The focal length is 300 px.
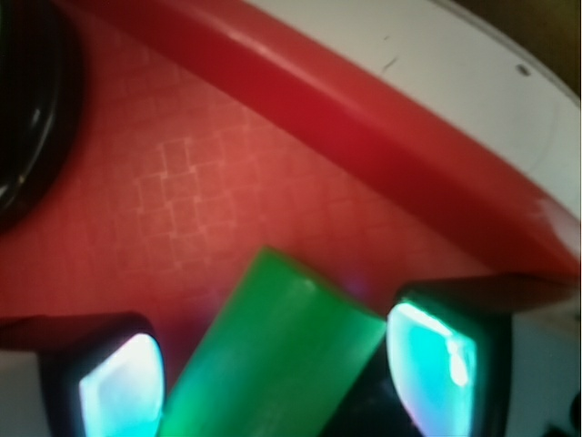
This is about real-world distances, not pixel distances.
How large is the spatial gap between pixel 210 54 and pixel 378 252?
6.5 cm

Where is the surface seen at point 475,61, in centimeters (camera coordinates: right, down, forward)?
(5.7, -4.7, 8.1)

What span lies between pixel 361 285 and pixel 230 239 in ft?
0.117

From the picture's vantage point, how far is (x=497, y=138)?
0.080m

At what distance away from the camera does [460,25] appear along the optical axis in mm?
82

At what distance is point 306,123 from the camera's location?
0.072 metres

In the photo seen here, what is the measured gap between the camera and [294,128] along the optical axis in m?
0.076

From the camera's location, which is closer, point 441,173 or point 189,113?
point 441,173

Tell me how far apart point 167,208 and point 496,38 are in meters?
0.108

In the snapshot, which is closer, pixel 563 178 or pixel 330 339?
pixel 330 339

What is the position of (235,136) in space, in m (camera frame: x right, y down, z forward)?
(-0.011, -0.023, 0.080)

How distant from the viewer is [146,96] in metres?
0.083

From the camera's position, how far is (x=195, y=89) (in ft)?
0.268

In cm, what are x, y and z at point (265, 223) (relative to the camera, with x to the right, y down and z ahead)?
(-0.3, 0.0, 7.8)

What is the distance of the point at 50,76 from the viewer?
7.3 cm

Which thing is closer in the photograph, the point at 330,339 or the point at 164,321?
the point at 330,339

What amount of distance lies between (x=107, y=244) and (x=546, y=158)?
0.126 meters

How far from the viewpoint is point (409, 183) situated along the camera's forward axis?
0.068m

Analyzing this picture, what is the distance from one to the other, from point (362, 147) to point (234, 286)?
4.7 centimetres

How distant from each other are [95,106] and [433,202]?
95 millimetres

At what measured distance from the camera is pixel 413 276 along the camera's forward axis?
0.245ft
